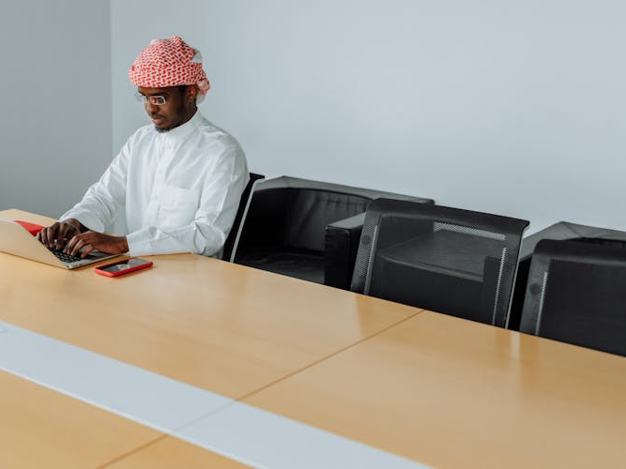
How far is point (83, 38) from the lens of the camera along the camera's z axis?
5.08m

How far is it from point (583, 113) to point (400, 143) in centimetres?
94

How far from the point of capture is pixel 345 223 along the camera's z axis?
140 inches

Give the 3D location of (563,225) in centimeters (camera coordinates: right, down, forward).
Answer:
(113, -4, 367)

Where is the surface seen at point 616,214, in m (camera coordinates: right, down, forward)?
(1.35, -0.09, 3.65)

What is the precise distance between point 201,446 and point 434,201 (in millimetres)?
2782

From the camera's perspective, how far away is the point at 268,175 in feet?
15.4

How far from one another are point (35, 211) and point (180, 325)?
3.19m

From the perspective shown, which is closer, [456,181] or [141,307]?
[141,307]

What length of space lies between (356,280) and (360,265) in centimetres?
5

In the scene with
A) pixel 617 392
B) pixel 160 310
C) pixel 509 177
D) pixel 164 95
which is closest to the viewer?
pixel 617 392

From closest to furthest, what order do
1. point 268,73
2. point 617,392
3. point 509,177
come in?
point 617,392 → point 509,177 → point 268,73

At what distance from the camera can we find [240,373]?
1878mm

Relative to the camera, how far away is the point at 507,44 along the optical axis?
12.5 ft

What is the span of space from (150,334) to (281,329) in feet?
1.11

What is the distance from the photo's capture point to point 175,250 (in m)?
2.86

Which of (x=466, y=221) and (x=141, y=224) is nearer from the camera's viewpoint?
(x=466, y=221)

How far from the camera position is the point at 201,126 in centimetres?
322

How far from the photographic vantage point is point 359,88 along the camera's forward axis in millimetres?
4301

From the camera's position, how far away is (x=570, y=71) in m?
3.67

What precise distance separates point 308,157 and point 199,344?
261cm

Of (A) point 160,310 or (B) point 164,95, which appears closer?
(A) point 160,310

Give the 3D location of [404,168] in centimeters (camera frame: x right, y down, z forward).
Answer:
(47, -34, 423)
